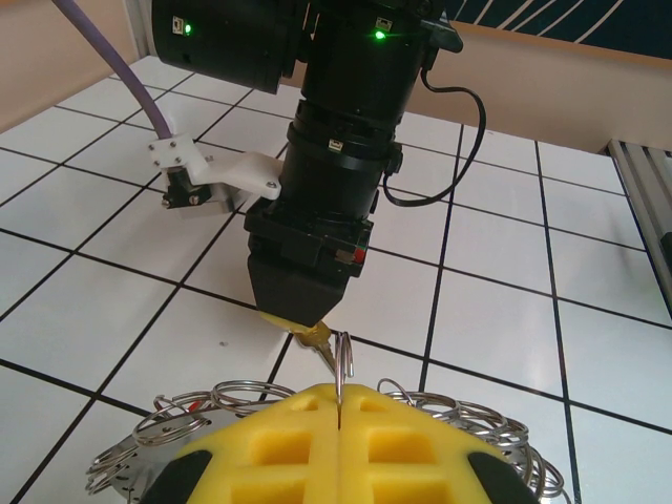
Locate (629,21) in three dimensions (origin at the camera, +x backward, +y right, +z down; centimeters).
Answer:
(-49.6, 35.6, -28.1)

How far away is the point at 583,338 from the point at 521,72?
1.302ft

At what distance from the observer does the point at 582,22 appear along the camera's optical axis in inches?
20.04

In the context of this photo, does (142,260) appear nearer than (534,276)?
Yes

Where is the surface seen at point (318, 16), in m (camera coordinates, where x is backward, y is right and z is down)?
(-0.185, -0.007, -0.107)

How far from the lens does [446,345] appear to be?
1.026 ft

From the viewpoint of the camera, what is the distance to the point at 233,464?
6.2 centimetres

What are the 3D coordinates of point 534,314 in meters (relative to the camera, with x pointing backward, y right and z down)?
(-0.342, 0.167, 0.050)

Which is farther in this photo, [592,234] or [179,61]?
[592,234]

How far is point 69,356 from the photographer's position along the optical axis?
280 millimetres

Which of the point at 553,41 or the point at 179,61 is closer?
the point at 179,61

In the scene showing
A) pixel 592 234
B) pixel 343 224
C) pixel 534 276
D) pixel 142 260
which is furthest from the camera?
pixel 592 234

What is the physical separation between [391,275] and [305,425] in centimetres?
29.2

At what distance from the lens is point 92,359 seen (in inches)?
11.02

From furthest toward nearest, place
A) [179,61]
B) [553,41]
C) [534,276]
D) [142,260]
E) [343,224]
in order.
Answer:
[553,41]
[534,276]
[142,260]
[343,224]
[179,61]

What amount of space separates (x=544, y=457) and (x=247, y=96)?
0.537m

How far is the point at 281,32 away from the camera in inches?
7.10

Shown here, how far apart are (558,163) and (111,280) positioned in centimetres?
52.0

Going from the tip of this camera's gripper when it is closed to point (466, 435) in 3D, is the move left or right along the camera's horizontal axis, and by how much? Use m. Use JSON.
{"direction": "right", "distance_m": 0.021}

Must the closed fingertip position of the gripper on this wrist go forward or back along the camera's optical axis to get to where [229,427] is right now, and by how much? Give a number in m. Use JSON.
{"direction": "back", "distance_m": 0.022}

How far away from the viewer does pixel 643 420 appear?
0.929ft

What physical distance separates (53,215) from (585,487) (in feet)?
1.516

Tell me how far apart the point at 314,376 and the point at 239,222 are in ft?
0.568

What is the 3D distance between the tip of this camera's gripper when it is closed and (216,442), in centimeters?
3.4

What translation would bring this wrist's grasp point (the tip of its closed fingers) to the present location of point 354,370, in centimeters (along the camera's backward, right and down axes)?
(-19.8, 1.3, 4.7)

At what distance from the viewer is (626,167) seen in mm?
532

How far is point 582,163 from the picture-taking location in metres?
0.529
